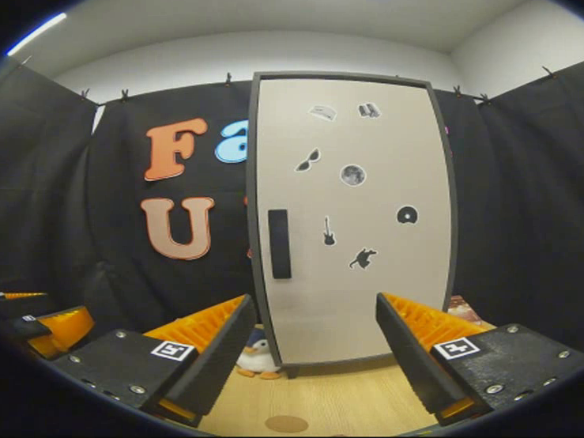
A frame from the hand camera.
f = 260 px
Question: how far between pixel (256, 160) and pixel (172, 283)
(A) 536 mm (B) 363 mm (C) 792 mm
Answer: (C) 792 mm

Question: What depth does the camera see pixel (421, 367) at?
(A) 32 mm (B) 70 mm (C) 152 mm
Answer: (B) 70 mm

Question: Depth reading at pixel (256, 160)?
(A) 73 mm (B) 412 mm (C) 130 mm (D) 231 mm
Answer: (B) 412 mm

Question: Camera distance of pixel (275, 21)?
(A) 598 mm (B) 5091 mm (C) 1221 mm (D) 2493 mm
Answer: (C) 1221 mm

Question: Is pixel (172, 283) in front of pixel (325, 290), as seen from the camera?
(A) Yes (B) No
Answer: (B) No

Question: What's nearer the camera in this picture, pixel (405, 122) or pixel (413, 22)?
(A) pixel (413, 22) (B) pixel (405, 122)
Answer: (B) pixel (405, 122)

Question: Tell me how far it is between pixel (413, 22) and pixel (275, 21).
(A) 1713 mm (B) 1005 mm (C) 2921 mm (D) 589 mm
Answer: (B) 1005 mm

